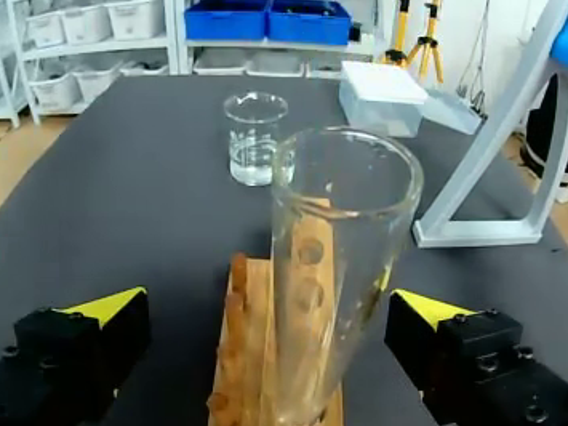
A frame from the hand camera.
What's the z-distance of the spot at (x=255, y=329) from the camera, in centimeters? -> 22.8cm.
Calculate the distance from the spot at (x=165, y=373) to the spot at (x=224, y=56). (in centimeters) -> 200.9cm.
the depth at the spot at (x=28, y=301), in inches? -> 9.1in.
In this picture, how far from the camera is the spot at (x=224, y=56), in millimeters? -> 1890mm.
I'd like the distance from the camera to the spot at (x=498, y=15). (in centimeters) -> 177.7cm.
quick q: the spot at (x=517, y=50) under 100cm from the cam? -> No.
